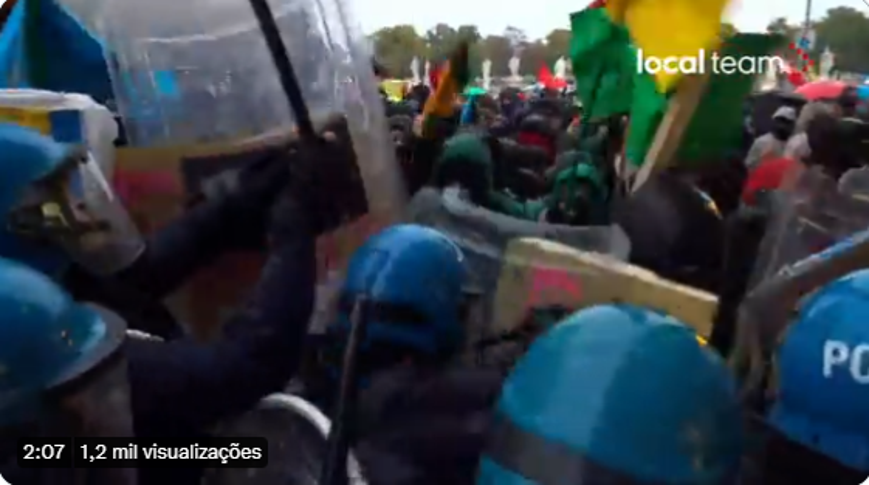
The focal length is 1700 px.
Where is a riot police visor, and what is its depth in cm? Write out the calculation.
Pixel: (79, 216)
Endpoints: (33, 185), (137, 256)
Apparent size = √((137 - 33)² + (256 - 185)²) = 126 px
True size ≈ 18.8 cm
Distance = focal length × true size / apparent size = 1700 × 18.8 / 126 = 253.7 cm
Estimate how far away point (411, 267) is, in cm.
268.3
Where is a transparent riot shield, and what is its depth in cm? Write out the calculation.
Pixel: (496, 240)
Endpoints: (405, 217), (626, 257)
Apparent size = √((626 - 405)² + (257 - 217)²) = 225 px
True size ≈ 42.2 cm
Distance = focal length × true size / apparent size = 1700 × 42.2 / 225 = 318.8 cm
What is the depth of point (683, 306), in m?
2.610
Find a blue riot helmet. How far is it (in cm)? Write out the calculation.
Pixel: (617, 408)
Endpoints: (496, 417), (738, 399)
Apparent size = √((738 - 496)² + (417 - 399)²) = 243 px
True size ≈ 31.0 cm
Distance = focal length × true size / apparent size = 1700 × 31.0 / 243 = 216.9 cm
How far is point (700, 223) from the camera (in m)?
3.205
